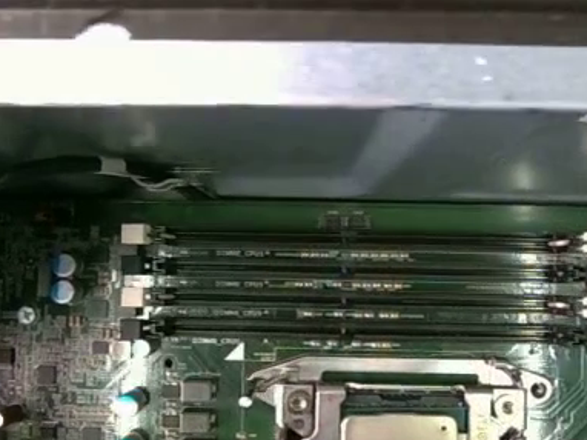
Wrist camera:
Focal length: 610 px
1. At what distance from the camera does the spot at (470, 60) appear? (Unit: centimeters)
6.3
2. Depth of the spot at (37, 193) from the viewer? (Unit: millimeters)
201
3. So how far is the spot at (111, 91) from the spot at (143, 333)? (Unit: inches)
5.5
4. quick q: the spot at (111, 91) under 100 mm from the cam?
Yes
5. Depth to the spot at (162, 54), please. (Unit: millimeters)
63
